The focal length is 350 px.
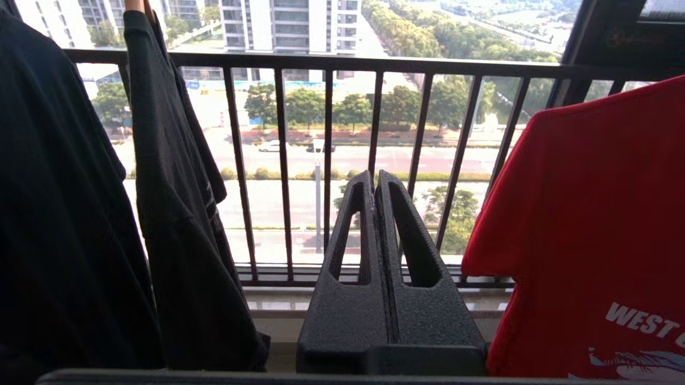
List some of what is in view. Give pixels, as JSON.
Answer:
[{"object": "garment", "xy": [588, 224]}]

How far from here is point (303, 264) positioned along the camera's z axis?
140.8 cm

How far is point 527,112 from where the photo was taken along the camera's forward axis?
1.01 m

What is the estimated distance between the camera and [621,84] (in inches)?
37.62

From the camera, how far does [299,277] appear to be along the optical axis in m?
1.35
